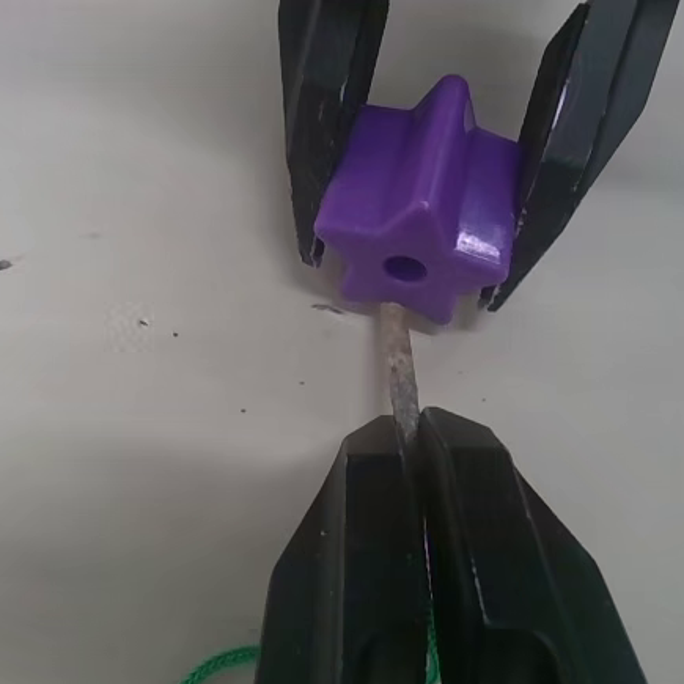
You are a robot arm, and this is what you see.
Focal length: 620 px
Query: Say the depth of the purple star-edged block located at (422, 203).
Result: about 3.6 inches
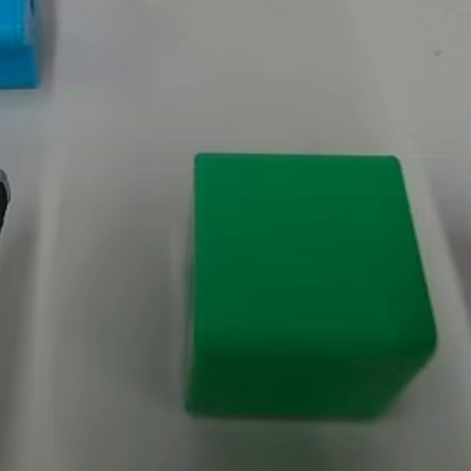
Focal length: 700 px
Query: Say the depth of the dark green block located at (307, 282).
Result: about 3.3 inches
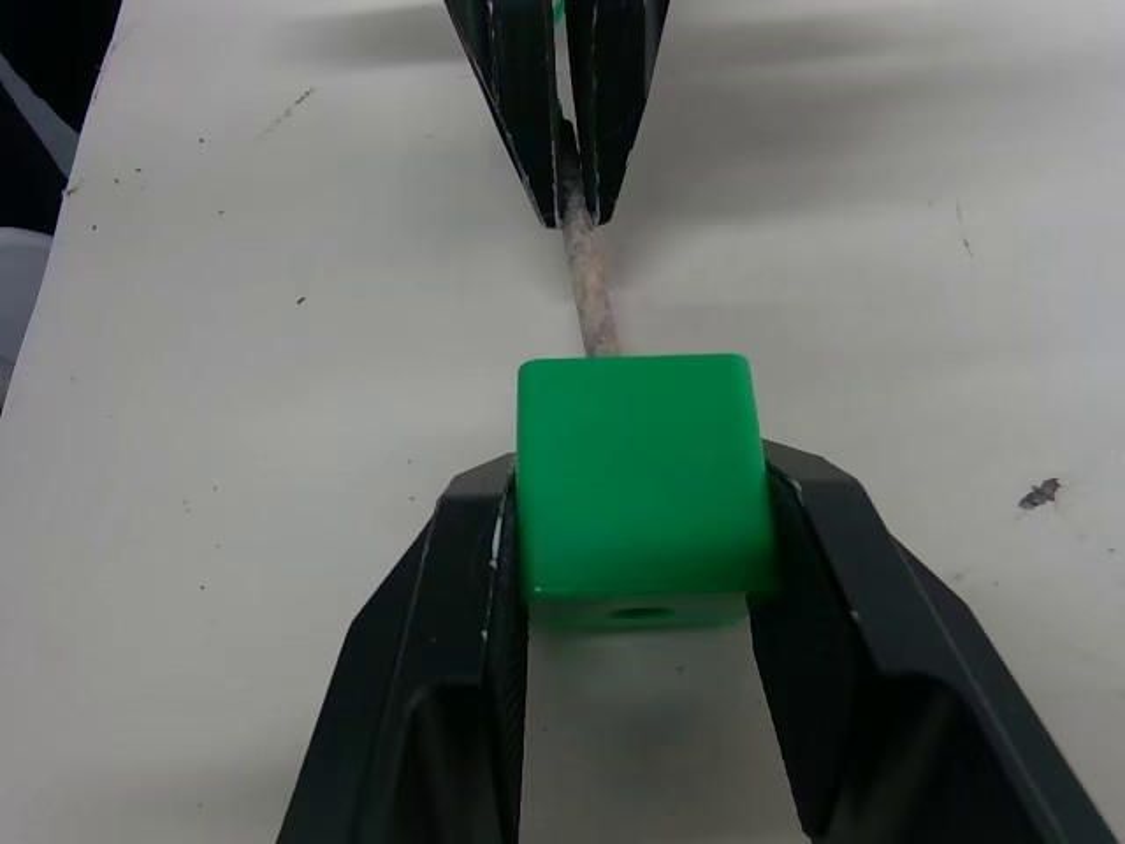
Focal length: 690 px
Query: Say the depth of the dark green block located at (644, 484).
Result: about 3.0 inches
